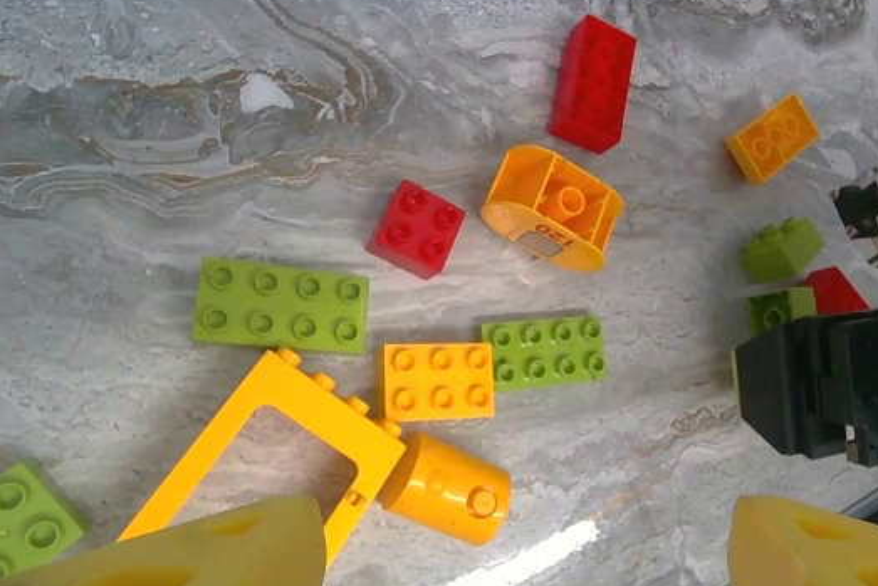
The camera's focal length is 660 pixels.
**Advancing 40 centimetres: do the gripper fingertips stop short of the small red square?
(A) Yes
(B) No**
B

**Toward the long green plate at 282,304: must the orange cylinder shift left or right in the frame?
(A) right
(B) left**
B

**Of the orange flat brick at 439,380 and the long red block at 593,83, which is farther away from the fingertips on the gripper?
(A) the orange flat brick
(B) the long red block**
B

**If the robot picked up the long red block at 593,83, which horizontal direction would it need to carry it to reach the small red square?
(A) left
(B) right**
A

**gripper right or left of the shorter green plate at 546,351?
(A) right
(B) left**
B

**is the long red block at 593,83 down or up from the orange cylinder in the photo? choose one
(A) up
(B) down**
A

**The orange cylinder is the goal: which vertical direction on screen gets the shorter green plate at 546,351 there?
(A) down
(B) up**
A

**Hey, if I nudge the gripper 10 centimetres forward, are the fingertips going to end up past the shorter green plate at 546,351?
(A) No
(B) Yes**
A

